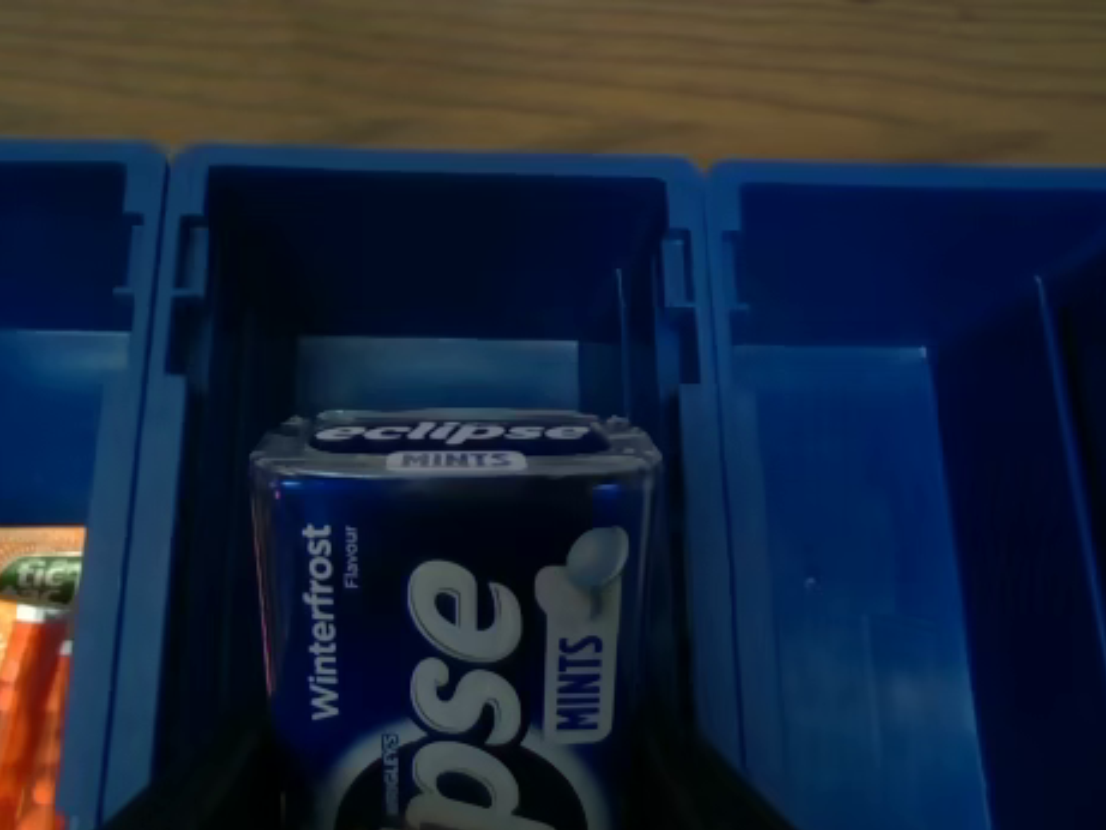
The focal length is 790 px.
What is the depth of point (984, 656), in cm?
20.0
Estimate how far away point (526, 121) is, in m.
0.248
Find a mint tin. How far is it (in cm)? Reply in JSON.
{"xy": [459, 627], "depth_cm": 7.1}
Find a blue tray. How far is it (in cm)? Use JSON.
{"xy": [169, 361], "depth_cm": 13.7}
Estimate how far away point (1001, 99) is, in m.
0.258
